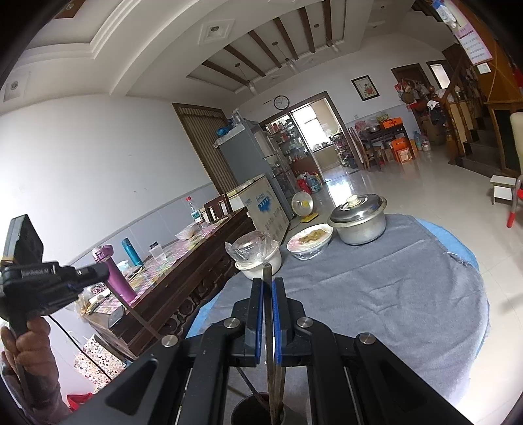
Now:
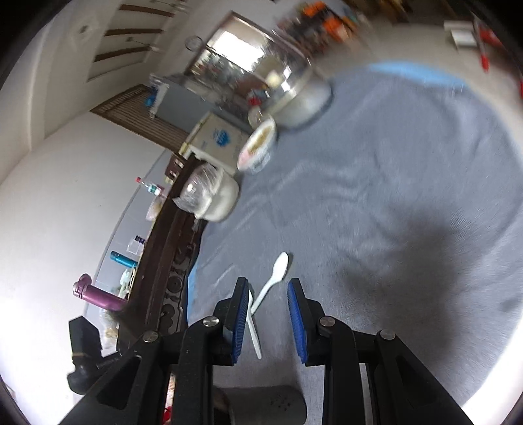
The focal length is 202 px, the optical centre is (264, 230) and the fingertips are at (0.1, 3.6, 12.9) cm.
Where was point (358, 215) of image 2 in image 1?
[377, 321]
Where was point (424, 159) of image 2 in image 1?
[426, 301]
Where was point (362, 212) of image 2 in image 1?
[379, 320]
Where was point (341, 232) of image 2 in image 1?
[363, 328]
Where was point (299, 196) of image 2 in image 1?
[339, 295]
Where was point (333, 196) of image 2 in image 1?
[363, 304]
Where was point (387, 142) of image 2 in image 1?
[409, 283]
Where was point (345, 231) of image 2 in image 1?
[366, 328]
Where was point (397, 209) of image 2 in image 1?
[400, 324]
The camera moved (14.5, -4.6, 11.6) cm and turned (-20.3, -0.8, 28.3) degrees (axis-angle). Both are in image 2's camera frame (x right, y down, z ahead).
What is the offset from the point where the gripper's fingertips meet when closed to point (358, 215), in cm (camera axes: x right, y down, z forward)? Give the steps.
In image 1: (377, 321)
Lens distortion: too large to triangulate
Estimated depth ≈ 23.3 cm
Right of the camera ≈ 11.8 cm
Down from the camera ≈ -1.9 cm
From the fingertips = (right, down, depth) - fingertips = (11.8, -1.9, 23.3) - (0.1, 3.6, 12.9) = (11.7, -5.5, 10.4) cm
Between the fingers? no
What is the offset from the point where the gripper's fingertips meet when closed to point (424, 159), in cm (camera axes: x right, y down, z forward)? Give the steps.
In image 1: (426, 301)
Lens distortion: too large to triangulate
Estimated depth ≈ 17.2 cm
Right of the camera ≈ 19.0 cm
Down from the camera ≈ -8.5 cm
From the fingertips = (right, down, depth) - fingertips = (19.0, -8.5, 17.2) - (0.1, 3.6, 12.9) = (18.9, -12.1, 4.3) cm
Between the fingers? no
